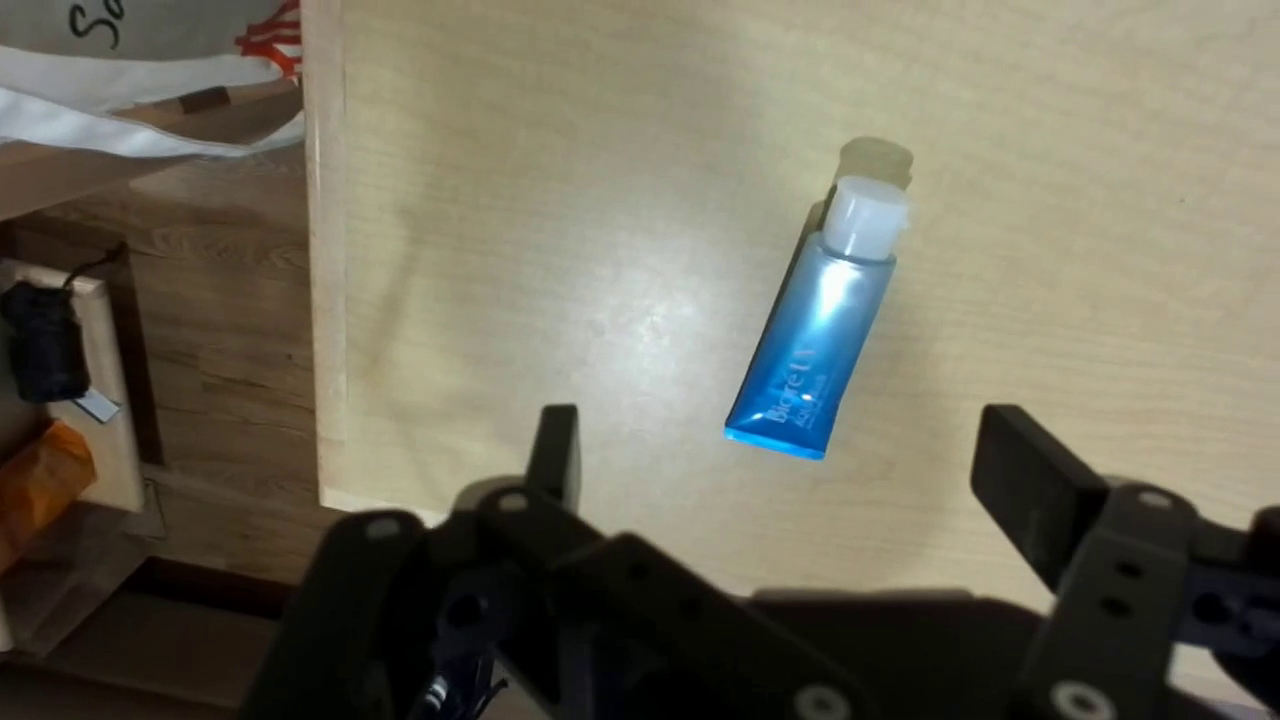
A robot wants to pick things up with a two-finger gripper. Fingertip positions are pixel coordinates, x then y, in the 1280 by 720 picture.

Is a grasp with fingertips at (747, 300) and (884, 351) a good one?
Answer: Yes

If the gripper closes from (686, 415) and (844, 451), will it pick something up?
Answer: No

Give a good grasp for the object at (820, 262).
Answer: [[746, 314], [881, 338]]

